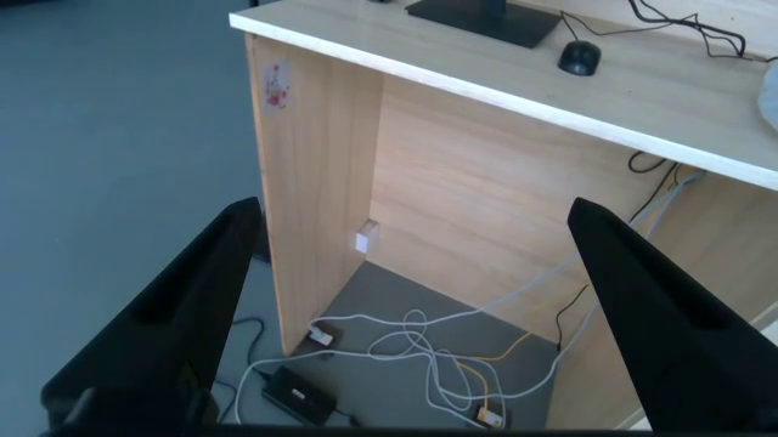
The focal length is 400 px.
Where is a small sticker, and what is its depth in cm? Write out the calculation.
Pixel: (276, 72)
Opposite edges: (276, 63), (276, 109)
Span in pixels = 109 − 63 = 46 px
Physical span ≈ 7.4 cm
Distance = focal length × physical span ÷ span in pixels = 400 × 7.4 ÷ 46 = 64.3 cm
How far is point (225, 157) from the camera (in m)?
1.777
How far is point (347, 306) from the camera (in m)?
1.335
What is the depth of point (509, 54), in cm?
53.8
